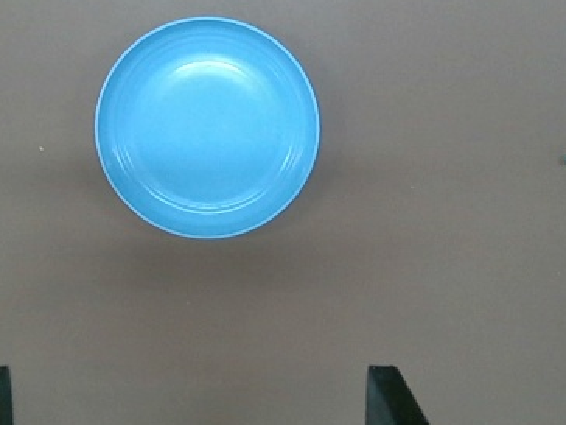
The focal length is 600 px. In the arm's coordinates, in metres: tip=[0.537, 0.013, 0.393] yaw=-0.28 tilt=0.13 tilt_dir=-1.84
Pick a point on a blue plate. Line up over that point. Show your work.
Blue plate: pixel (209, 120)
Going straight down, the gripper lands at: (216, 126)
Offset right in the image ≈ -0.007 m
Offset up in the image ≈ 0.005 m
Image right, in the arm's axes = (cos(yaw), sin(yaw)) = (cos(-0.28), sin(-0.28)) = (0.961, -0.276)
Image up, in the arm's axes = (-sin(yaw), cos(yaw)) = (0.276, 0.961)
Move = offset right · image right + offset up · image up = -0.007 · (0.961, -0.276) + 0.005 · (0.276, 0.961) = (-0.005, 0.007) m
Target = tip + move = (0.537, 0.013) + (-0.005, 0.007) = (0.532, 0.020) m
Length of the move = √((-0.005)² + 0.007²) = 0.009 m
Already lined up (within 0.02 m)? 0.009 < 0.02, so yes
